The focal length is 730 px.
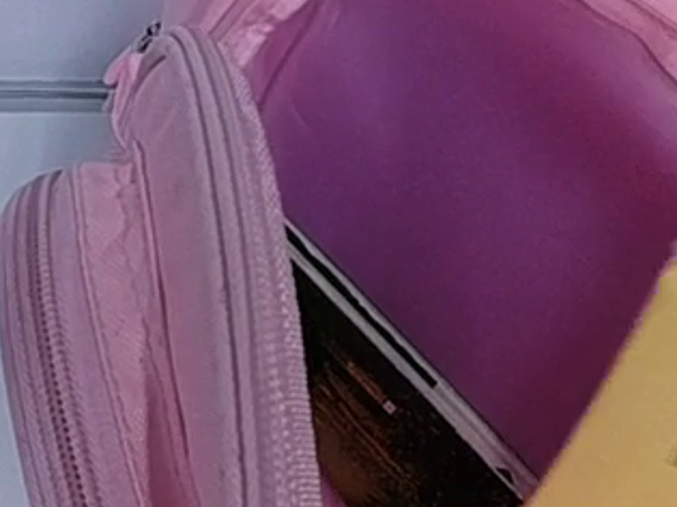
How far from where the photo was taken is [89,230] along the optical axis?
116mm

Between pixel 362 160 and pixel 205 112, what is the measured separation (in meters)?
0.11

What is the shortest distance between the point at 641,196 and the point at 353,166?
3.54 inches

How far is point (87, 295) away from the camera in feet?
0.36

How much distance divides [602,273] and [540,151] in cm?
3.7

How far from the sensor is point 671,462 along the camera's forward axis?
115 millimetres

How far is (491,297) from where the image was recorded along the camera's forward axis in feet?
0.70

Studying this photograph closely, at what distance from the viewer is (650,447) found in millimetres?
117

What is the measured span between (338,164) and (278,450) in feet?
0.50

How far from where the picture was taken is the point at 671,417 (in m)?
0.11

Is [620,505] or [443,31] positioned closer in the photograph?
[620,505]

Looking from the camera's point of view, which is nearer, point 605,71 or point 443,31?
point 605,71

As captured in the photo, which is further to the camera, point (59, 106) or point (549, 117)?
point (59, 106)

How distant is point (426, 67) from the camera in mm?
203

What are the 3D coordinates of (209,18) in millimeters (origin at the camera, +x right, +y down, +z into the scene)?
(-38, -71, 211)

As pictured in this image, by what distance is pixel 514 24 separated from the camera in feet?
0.60

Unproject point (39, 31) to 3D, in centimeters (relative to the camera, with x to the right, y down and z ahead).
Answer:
(-23.5, -17.8, 53.0)
